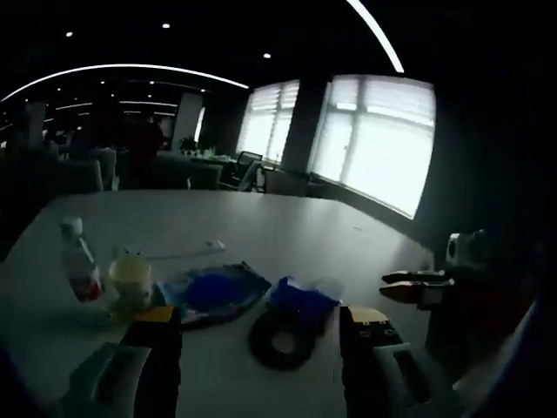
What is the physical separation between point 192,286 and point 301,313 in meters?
0.22

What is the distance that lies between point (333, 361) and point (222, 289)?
248mm

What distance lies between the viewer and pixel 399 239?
0.82 metres

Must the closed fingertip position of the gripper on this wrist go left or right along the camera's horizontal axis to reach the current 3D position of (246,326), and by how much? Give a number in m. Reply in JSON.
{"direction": "left", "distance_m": 0.040}

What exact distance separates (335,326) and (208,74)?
17.116 feet

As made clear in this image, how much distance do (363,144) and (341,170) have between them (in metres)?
0.50

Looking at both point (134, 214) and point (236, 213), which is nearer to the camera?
point (134, 214)

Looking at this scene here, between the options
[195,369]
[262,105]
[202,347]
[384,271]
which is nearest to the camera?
[195,369]

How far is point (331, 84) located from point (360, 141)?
46.25 inches

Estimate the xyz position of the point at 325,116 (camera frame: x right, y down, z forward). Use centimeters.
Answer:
(86.4, -163.4, 252.1)

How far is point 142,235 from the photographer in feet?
1.41

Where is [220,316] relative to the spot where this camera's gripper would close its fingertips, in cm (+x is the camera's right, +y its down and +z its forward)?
(-8.5, 11.7, 15.4)

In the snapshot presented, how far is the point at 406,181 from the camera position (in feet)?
5.50

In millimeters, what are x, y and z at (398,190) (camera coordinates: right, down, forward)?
(1490, -340, 1786)

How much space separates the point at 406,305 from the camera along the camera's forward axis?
364 mm

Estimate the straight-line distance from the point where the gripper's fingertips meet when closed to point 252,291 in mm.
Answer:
249

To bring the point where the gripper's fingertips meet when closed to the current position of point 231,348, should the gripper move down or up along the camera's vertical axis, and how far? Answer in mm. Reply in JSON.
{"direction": "down", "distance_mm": 149}

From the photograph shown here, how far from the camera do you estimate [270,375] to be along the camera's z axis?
0.20m

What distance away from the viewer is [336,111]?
7.712 feet

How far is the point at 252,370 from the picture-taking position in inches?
7.92

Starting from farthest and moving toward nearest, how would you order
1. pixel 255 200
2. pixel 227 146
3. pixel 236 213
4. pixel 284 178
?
pixel 227 146 → pixel 284 178 → pixel 255 200 → pixel 236 213

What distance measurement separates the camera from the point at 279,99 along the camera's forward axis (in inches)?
128.95

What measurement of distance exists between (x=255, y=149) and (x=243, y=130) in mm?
777

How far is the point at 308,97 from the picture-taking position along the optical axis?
2.61 m

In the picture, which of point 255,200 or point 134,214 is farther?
point 255,200

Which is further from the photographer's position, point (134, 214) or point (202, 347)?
point (134, 214)

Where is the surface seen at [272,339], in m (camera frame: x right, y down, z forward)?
(0.002, 0.199, 0.261)
